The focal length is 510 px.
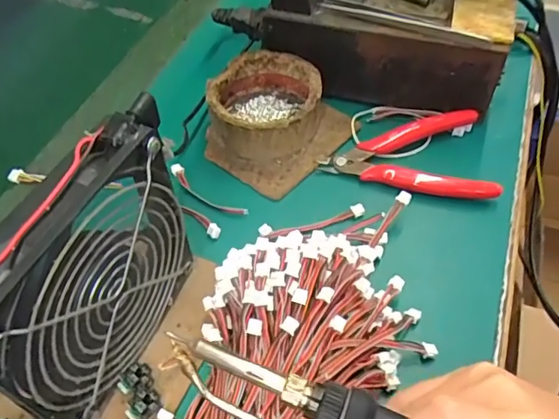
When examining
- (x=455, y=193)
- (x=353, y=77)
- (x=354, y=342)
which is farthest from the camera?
(x=353, y=77)

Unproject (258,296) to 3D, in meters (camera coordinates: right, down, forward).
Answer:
(-0.012, 0.048, 0.279)

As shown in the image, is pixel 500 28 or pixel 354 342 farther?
pixel 500 28

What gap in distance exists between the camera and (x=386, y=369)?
27.2 centimetres

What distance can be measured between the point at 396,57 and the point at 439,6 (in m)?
0.050

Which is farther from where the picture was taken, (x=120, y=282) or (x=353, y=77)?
(x=353, y=77)

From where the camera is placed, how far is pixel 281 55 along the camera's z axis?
0.399 m

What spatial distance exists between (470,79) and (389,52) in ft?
0.201

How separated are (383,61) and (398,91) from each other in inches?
1.14

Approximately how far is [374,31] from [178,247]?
0.700ft

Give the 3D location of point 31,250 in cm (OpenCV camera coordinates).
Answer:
(-9.6, 1.6, 19.4)

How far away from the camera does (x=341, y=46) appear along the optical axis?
388 millimetres

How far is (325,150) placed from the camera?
0.388 meters

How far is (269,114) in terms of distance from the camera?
0.398 m

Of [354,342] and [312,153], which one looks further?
[312,153]

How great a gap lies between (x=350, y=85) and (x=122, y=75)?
0.201 m

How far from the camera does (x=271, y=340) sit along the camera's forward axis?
27.4cm

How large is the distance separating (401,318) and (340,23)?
8.61 inches

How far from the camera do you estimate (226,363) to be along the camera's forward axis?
0.212m

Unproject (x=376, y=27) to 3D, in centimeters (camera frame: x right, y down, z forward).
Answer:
(7.0, -13.2, 37.1)

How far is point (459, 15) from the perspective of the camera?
370 mm

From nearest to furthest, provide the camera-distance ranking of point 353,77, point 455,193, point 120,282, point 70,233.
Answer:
point 70,233, point 120,282, point 455,193, point 353,77

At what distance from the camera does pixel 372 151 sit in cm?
38.0
